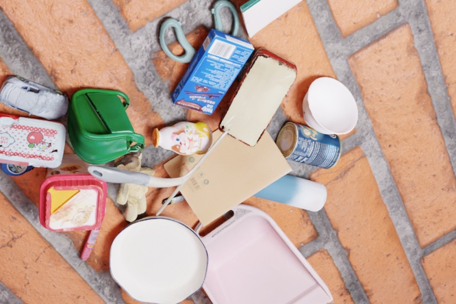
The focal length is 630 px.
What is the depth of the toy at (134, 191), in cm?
121.4
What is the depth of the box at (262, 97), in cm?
115.1
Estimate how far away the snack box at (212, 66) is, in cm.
112.7
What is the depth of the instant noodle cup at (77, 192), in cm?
113.5
